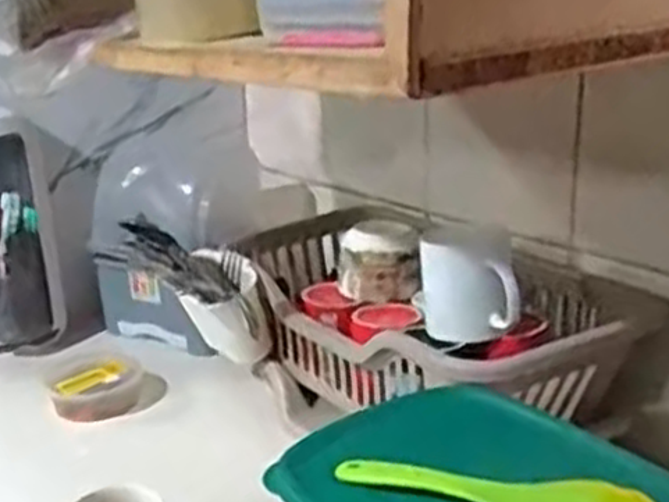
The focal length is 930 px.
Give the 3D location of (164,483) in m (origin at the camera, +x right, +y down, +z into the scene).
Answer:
(-0.197, 0.271, 1.058)

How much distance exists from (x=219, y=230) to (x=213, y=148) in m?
0.128

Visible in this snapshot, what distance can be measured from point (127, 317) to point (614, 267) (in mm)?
646

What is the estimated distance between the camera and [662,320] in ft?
2.863

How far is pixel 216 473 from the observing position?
3.501 ft

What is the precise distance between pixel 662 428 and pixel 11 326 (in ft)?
2.552

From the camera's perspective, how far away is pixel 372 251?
1007mm

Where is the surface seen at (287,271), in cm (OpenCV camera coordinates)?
(-6.2, 2.7, 118.7)

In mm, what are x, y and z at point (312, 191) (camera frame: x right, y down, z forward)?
(-37, -81, 1336)

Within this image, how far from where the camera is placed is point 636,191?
916mm

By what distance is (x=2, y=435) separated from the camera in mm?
1061

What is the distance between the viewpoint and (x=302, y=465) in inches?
26.42

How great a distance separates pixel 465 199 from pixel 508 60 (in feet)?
1.801

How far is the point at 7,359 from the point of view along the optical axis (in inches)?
48.71

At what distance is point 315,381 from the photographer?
101.3cm

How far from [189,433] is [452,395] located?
43.9 cm

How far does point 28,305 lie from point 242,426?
1.148 feet

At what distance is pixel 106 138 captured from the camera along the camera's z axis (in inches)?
52.21
